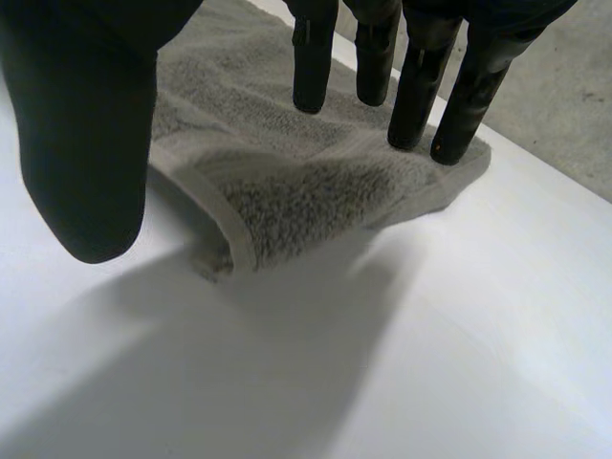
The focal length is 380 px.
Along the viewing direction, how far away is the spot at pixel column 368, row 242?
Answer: Roughly 12 in
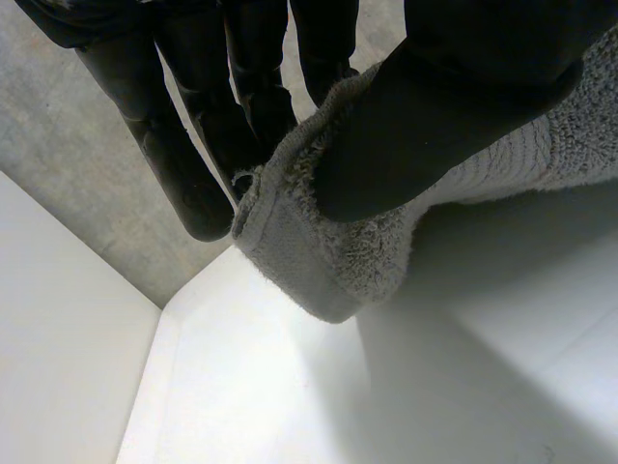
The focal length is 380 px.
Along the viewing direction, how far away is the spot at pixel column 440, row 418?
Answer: Roughly 7 in
